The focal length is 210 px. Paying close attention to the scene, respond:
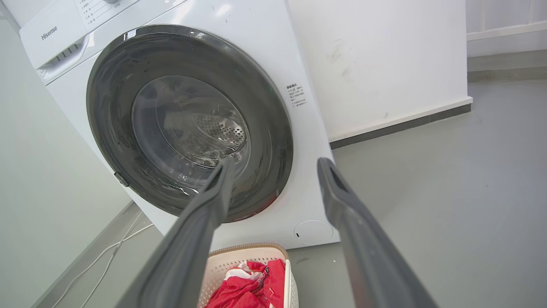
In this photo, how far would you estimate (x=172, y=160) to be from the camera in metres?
0.601

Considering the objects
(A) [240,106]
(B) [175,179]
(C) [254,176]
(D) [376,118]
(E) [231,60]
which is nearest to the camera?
(E) [231,60]

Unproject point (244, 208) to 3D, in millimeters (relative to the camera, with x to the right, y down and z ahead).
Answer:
(-70, 146, 542)

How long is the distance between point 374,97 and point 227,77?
83.2cm

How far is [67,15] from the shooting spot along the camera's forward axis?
41.3cm

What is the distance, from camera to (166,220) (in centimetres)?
67.8

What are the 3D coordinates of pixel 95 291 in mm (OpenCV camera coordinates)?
(-781, 626, 895)

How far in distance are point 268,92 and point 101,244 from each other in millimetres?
1373

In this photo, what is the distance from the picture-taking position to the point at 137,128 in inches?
21.12

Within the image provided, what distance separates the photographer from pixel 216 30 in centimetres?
39.0

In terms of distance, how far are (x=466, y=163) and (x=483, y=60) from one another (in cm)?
89.3

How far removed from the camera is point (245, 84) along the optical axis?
1.290 feet

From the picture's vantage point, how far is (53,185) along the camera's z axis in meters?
1.001

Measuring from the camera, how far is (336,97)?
1014 mm

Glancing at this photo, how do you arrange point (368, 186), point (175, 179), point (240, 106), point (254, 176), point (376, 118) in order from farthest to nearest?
point (376, 118)
point (368, 186)
point (175, 179)
point (254, 176)
point (240, 106)

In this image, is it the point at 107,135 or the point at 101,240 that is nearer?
the point at 107,135

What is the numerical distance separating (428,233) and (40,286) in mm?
1551

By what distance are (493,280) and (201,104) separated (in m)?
0.774

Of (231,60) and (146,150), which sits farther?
(146,150)

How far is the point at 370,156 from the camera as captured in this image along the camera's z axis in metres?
0.985

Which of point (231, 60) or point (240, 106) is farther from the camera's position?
point (240, 106)

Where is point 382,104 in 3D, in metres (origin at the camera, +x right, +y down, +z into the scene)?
(0.529, -0.222, 1.003)

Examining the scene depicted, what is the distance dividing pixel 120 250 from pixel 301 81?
1280 mm
